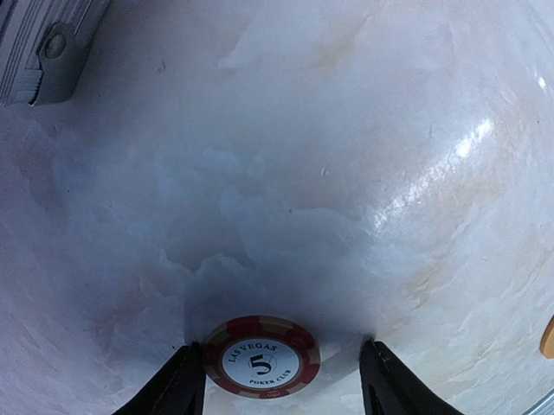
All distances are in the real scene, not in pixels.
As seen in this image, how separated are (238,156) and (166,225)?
27mm

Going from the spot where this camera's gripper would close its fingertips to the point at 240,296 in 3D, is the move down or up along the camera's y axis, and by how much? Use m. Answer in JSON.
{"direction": "up", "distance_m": 0.025}

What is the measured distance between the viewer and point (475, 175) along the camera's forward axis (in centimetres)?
7.5

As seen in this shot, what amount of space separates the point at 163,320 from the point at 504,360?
14.9 cm

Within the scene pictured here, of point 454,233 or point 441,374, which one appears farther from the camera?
point 441,374

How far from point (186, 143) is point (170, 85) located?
0.01 meters

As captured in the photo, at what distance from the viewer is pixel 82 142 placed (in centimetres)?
7.0

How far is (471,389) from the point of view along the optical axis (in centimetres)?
10.9

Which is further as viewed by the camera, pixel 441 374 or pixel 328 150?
pixel 441 374

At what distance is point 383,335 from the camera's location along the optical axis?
93 millimetres

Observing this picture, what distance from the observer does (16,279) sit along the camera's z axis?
0.09m

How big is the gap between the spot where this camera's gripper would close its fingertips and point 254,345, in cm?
1.2

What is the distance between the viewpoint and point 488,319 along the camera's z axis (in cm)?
9.4

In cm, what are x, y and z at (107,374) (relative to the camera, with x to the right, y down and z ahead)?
(-7.1, 6.9, 10.0)

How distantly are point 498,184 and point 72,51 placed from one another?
0.12m

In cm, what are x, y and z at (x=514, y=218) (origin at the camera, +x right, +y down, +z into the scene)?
(7.8, 0.3, 8.0)

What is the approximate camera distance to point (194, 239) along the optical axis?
3.15 inches

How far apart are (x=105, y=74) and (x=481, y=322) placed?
5.85 inches

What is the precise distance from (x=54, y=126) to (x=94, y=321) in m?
0.07

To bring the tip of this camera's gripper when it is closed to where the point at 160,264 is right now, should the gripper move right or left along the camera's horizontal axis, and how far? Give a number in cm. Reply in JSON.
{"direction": "left", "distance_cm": 3.5}

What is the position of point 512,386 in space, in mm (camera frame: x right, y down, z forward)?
(131, 99, 114)

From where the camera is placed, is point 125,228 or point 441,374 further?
point 441,374

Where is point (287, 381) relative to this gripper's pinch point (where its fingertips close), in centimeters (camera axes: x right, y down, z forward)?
(0.2, 1.0, 0.1)

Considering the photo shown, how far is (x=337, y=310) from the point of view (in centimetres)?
8.9

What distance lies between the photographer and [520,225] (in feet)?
0.27
